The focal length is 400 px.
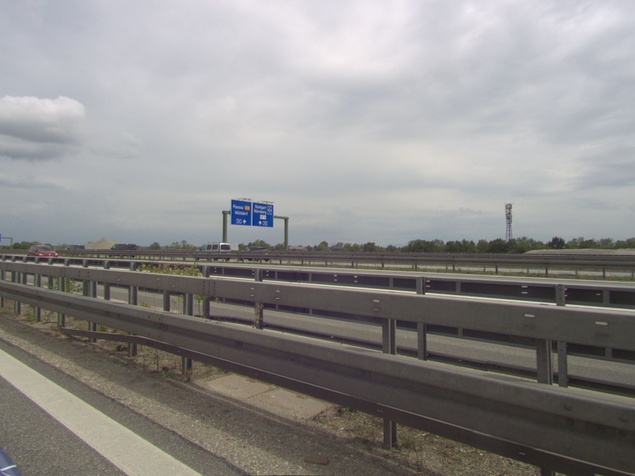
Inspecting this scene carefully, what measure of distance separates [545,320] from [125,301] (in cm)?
1047

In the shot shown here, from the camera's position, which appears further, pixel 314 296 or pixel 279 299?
pixel 314 296

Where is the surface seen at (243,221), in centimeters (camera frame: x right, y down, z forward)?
(-1232, -267, 6438)

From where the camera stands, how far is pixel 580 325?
313 inches

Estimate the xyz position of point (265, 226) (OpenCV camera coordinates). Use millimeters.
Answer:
(-9188, -1981, 68548)

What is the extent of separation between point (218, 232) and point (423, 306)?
5452 cm

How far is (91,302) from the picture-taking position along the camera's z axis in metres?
10.3

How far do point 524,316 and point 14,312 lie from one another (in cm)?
1126

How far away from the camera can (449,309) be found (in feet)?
31.6

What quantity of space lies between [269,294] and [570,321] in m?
7.84

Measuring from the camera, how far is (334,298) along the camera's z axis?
11546 mm

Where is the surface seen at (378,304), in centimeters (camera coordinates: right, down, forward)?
(155, 167, 1039)

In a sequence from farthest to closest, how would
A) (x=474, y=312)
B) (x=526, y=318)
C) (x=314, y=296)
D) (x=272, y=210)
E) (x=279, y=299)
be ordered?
(x=272, y=210) > (x=314, y=296) > (x=279, y=299) > (x=474, y=312) > (x=526, y=318)

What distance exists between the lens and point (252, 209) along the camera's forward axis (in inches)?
2607

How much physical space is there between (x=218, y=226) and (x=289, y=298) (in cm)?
5293

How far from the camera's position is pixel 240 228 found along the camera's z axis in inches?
2516

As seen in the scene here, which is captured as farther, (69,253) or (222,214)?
(222,214)

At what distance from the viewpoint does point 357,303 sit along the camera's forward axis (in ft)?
34.9

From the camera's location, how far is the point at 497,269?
1929 centimetres

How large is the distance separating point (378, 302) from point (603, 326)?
15.5 ft

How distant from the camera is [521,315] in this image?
28.9ft

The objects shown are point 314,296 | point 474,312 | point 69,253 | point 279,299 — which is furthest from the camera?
point 69,253

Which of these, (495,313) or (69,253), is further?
(69,253)
